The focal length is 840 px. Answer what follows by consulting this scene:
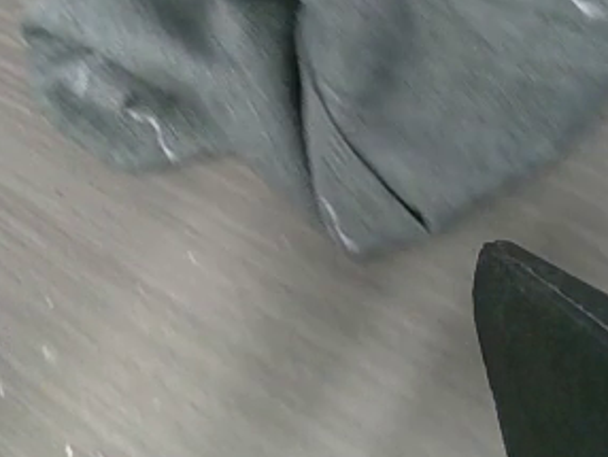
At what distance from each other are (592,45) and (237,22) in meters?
0.099

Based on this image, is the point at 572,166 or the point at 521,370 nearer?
the point at 521,370

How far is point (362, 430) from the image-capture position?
10.13 inches

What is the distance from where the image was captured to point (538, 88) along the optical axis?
9.26 inches

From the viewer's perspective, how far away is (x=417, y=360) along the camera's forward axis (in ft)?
0.835

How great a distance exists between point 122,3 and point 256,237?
0.281 ft

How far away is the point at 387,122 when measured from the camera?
0.238m

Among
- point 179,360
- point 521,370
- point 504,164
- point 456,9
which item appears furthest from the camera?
point 179,360

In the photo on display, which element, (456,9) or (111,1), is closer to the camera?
(456,9)

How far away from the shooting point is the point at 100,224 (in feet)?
0.945

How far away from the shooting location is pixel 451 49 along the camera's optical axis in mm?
230

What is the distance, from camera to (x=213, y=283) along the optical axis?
27.5 cm

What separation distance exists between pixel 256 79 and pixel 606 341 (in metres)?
0.162

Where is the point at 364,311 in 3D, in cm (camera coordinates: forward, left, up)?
(26.0, -1.8, -2.5)

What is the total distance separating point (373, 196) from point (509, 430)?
0.112 m

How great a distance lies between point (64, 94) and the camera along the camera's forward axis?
0.268 meters

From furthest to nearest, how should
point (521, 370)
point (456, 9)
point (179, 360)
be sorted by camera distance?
point (179, 360) → point (456, 9) → point (521, 370)

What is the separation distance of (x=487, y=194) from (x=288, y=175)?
59 mm

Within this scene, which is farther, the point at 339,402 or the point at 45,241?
the point at 45,241

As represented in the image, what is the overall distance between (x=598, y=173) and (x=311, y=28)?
3.62 inches

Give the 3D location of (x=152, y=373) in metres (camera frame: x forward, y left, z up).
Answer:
(0.278, 0.050, -0.047)

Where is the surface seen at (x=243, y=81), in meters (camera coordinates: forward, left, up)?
(0.245, 0.018, 0.044)

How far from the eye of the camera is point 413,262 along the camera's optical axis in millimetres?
258
